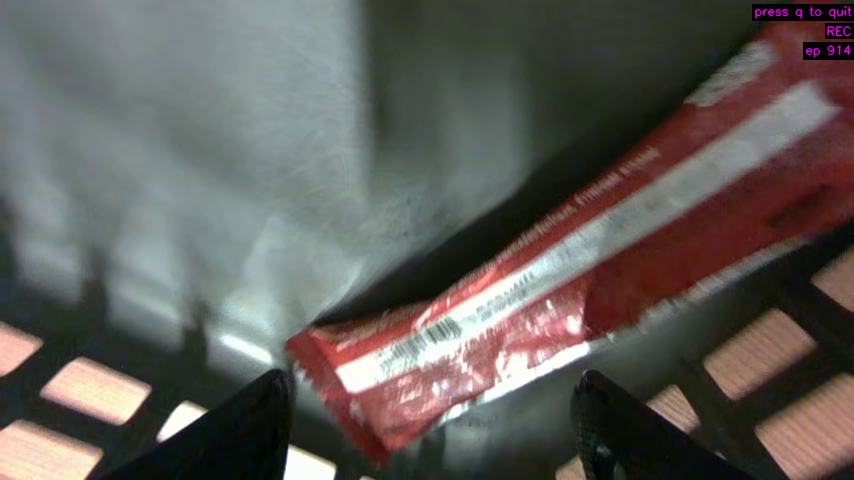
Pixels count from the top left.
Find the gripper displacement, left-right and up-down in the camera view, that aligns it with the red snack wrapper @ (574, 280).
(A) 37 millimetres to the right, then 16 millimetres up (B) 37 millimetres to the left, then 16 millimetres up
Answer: A
